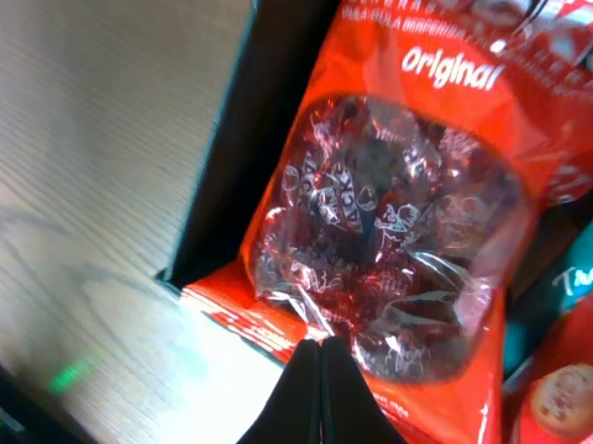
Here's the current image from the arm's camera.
est. distance the surface at (48,105) to the surface at (476,276): 28 cm.
the surface at (62,297)/the surface at (48,105) farther from lens: The surface at (62,297).
sensor-to-surface at (410,213) distance: 11 cm.
the surface at (42,375) camera distance: 37 cm.
